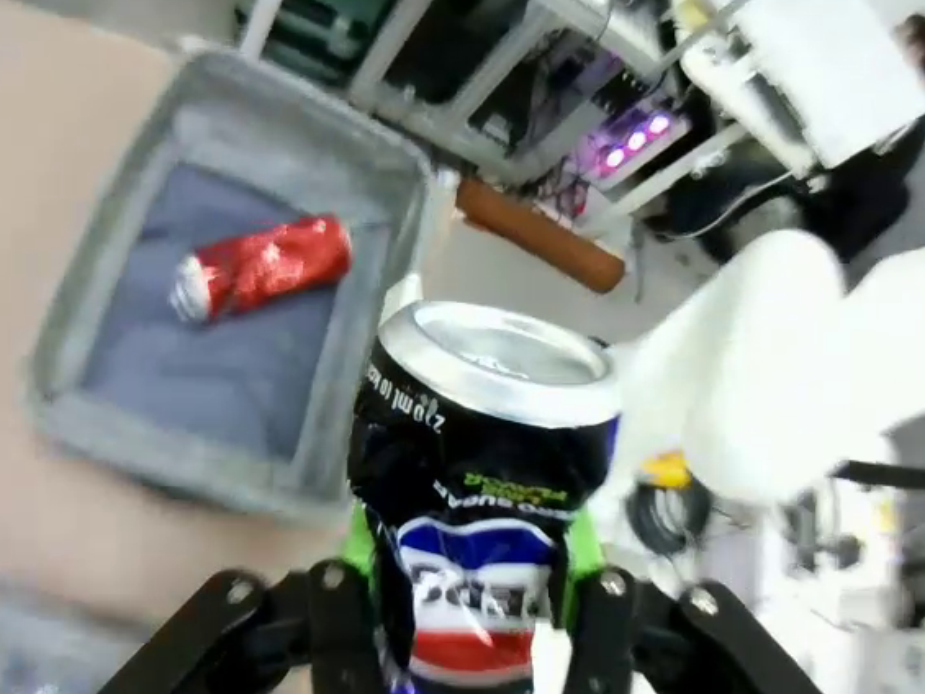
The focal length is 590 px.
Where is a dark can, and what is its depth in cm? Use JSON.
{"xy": [482, 503], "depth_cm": 10.7}
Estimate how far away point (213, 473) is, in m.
0.388
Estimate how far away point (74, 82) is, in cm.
41.8
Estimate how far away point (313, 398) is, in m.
0.451
